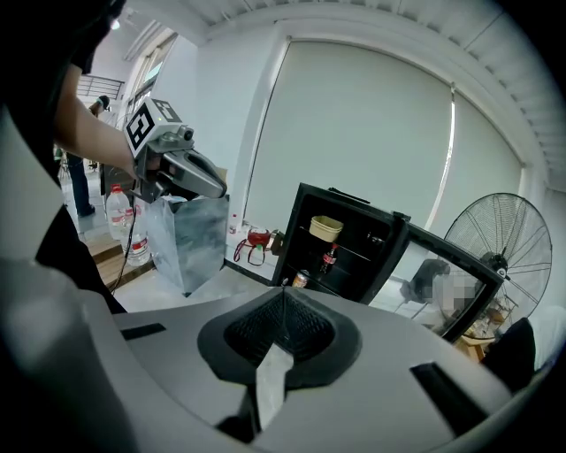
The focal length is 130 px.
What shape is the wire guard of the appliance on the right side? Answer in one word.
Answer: Round
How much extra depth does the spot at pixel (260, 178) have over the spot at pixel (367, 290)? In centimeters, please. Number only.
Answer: 93.7
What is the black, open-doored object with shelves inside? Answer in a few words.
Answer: A small cabinet or mini fridge
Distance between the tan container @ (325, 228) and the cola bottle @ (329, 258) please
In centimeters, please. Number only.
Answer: 21.0
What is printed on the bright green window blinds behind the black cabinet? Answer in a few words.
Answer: The blinds are pale grey and plain
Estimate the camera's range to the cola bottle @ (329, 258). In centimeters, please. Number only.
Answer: 61.5
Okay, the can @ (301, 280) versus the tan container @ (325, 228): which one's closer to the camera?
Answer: tan container
